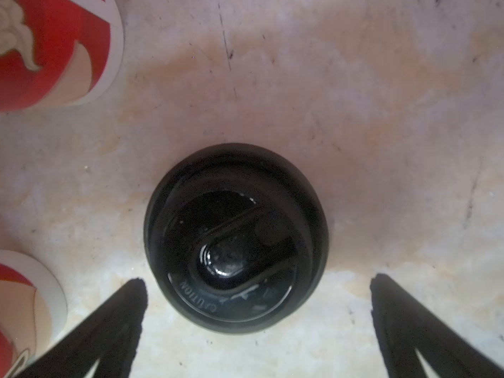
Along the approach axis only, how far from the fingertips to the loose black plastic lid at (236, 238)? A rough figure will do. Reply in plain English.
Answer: Only counting the approach direction, the loose black plastic lid at (236, 238) is forward of the fingertip plane by 2 cm.
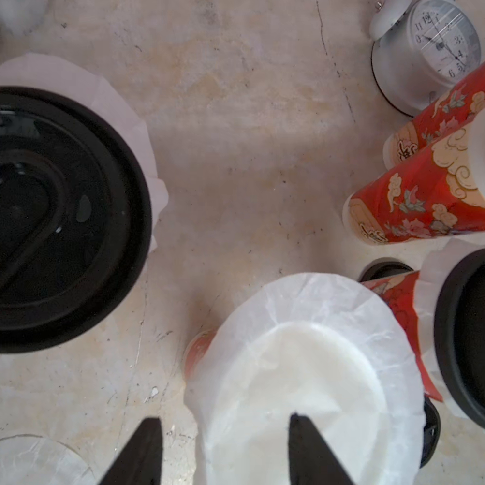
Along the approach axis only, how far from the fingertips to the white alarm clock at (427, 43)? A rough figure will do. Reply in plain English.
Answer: Only counting the approach direction, the white alarm clock at (427, 43) is forward of the fingertip plane by 36 cm.
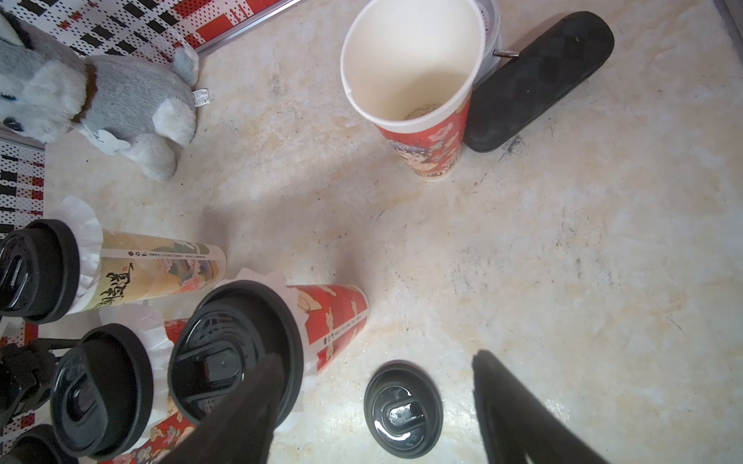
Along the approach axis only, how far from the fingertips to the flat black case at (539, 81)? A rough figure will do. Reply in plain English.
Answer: Only counting the approach direction, the flat black case at (539, 81) is forward of the fingertip plane by 24 cm.
